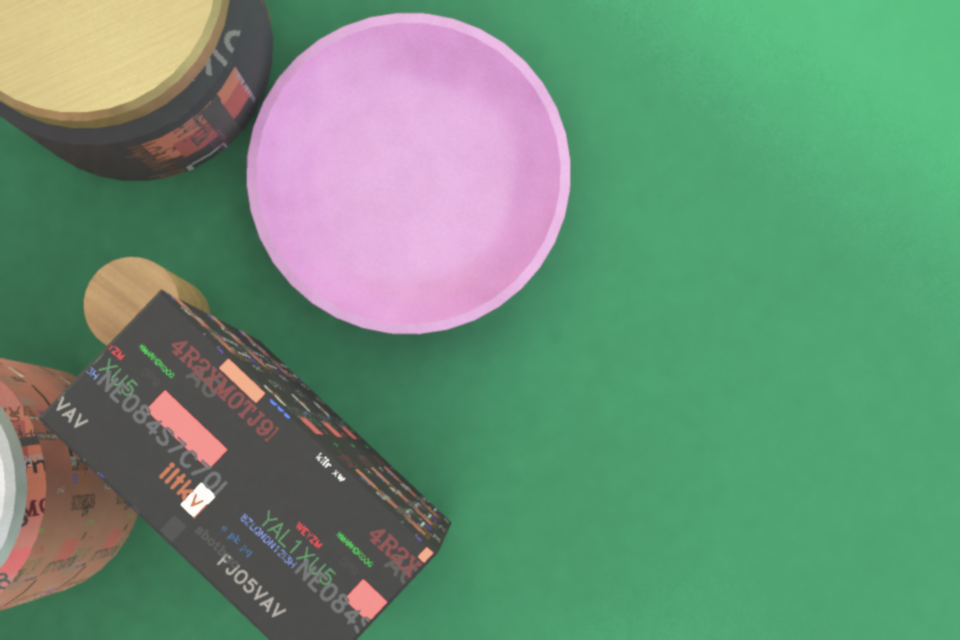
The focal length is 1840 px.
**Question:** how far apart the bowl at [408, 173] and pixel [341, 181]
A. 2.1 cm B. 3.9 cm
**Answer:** A

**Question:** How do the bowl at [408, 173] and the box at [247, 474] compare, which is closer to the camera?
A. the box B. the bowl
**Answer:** A

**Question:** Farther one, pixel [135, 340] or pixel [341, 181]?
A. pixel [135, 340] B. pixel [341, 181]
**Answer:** B

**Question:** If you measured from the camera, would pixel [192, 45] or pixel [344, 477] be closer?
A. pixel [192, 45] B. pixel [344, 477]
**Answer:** B

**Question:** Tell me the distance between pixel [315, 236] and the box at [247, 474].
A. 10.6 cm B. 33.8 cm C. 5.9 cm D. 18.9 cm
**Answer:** D

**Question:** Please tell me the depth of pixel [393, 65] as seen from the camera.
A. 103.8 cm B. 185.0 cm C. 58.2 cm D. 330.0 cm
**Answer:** C

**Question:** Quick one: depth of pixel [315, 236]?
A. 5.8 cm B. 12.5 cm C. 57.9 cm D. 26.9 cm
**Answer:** C

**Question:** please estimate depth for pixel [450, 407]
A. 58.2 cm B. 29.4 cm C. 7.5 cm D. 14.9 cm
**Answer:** A

